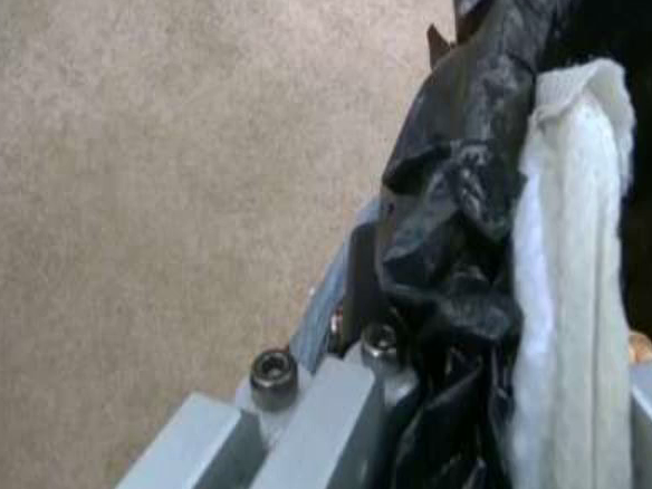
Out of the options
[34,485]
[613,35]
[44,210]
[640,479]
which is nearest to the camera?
[640,479]

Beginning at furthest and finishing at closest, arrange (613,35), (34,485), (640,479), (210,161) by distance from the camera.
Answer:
1. (210,161)
2. (34,485)
3. (613,35)
4. (640,479)

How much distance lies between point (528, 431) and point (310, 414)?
3.6 centimetres

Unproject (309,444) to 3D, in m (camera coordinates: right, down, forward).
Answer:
(-0.002, 0.021, 0.077)

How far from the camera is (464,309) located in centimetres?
9.2

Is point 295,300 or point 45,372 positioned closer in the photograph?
point 45,372

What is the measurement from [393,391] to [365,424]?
10 mm

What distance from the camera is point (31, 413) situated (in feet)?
1.433

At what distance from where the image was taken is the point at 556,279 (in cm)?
8.9

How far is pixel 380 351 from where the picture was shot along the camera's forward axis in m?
0.096

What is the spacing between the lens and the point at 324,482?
0.234 ft

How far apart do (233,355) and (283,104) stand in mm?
257

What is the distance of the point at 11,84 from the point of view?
1.798ft

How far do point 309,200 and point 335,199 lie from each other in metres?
0.032

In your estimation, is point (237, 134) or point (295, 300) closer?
point (295, 300)

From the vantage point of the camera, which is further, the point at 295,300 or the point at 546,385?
the point at 295,300

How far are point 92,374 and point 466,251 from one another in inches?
16.86

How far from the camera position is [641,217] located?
203 millimetres

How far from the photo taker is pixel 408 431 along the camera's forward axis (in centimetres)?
9.1

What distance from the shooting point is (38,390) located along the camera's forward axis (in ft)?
1.458

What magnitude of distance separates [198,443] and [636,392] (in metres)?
0.066

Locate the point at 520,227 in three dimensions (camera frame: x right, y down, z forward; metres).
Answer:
(0.035, -0.002, 0.095)

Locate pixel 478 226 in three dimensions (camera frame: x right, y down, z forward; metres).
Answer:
(0.027, -0.002, 0.092)
